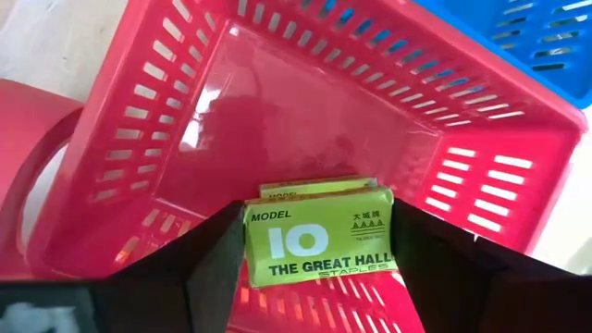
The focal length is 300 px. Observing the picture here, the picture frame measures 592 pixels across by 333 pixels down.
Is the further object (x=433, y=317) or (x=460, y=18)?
(x=460, y=18)

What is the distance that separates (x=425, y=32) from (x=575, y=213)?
7.33 inches

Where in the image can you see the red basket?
(305,120)

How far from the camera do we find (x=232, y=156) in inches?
5.44

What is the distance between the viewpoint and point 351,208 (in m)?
0.10

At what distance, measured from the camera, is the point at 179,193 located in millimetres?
136

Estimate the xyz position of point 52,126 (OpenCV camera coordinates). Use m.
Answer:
(-0.066, -0.011, 0.081)

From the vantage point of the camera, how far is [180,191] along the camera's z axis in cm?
13.6

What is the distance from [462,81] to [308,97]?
2.52 inches

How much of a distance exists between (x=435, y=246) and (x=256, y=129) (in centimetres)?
9.1

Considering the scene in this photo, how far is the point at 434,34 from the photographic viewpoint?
95 mm

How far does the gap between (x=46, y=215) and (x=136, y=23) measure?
5.5 cm

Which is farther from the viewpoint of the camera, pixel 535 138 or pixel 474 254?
pixel 535 138

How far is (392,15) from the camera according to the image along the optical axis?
0.306ft

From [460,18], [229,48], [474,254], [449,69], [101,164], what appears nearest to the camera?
[474,254]

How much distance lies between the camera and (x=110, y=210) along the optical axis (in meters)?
0.10

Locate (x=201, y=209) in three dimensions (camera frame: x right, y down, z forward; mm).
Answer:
(-43, 19, 139)

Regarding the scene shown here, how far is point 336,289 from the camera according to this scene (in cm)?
14.6
